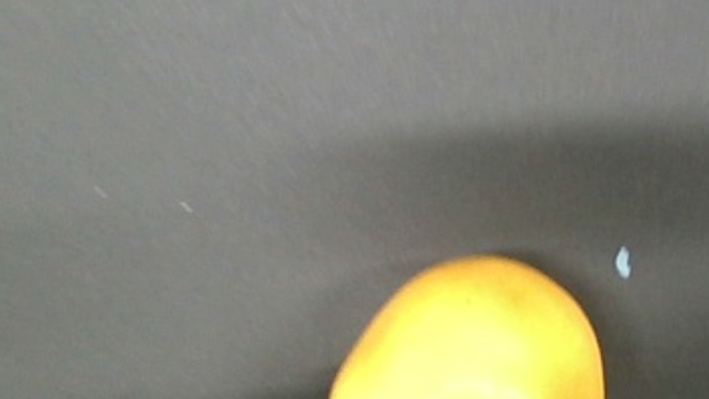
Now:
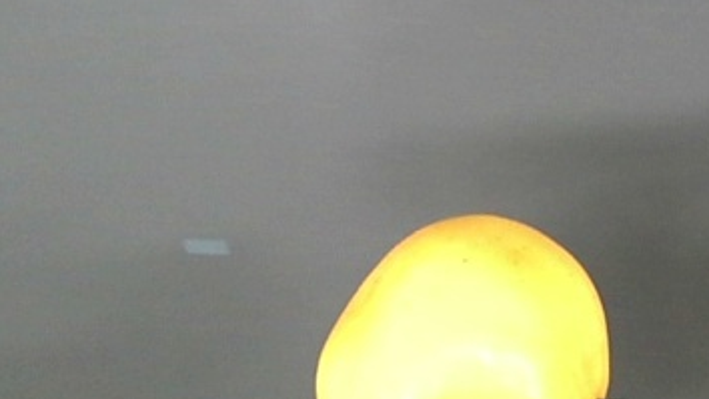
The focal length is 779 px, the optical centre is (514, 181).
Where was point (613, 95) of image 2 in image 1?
out of view
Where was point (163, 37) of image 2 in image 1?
out of view
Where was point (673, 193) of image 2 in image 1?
out of view
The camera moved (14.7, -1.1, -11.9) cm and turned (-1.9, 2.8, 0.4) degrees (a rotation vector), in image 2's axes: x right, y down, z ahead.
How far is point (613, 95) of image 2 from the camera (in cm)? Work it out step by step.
Same point in image 1: out of view, so can't triangulate
Estimated depth ≈ 31.5 cm
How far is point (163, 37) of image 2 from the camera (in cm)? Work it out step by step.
Same point in image 1: out of view, so can't triangulate
Estimated depth ≈ 29.5 cm
